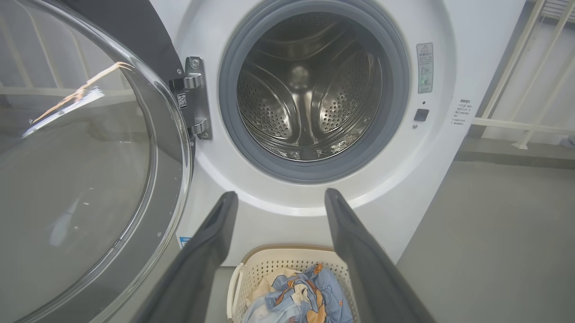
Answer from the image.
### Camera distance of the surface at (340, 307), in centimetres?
Estimated at 43.2 cm.

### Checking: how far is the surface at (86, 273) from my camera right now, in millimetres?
It's roughly 237 mm from the lens.

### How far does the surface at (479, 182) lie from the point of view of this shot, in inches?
About 40.9 in.

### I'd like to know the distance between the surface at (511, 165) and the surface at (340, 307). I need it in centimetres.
It comes to 143.9 cm.

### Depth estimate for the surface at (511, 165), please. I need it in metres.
It's 1.218 m away.

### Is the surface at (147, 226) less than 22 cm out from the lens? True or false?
False.

